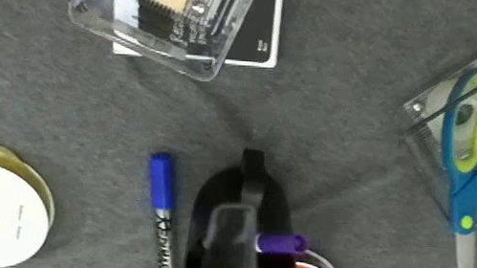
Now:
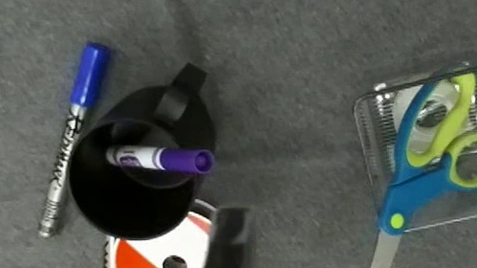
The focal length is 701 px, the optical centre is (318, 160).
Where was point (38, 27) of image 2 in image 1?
[105, 156]
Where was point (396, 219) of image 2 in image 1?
[465, 221]
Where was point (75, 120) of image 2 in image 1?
[163, 221]
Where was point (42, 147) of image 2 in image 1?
[142, 250]
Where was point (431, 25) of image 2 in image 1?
[435, 39]
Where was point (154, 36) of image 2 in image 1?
[204, 130]
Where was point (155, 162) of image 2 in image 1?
hidden
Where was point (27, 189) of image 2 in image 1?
out of view
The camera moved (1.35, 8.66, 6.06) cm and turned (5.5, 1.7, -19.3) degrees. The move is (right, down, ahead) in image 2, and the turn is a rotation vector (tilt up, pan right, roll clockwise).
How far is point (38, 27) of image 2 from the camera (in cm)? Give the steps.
In image 1: (105, 156)
Lens distortion: small
Corrected for the turn = (105, 156) rotated by (-5.5, -1.7, 19.3) degrees = (85, 148)
Disparity in y = 148 - 27 = 121 px
Pixels from centre = 148 - 160 = -12 px
Depth = (focal length · move down - pixels from centre · move ahead) / disparity = (701 · 8.66 - (-12) · 6.06) / 121 = (6070.66 - (-72.72)) / 121 = 6143.38 / 121 = 50.8 cm
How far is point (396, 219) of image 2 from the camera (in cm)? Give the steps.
In image 1: (465, 221)
Lens distortion: small
Corrected for the turn = (465, 221) rotated by (-5.5, -1.7, 19.3) degrees = (406, 330)
Disparity in y = 330 - 219 = 111 px
Pixels from centre = 330 - 160 = 170 px
Depth = (focal length · move down - pixels from centre · move ahead) / disparity = (701 · 8.66 - 170 · 6.06) / 111 = (6070.66 - 1030.2) / 111 = 5040.46 / 111 = 45.4 cm
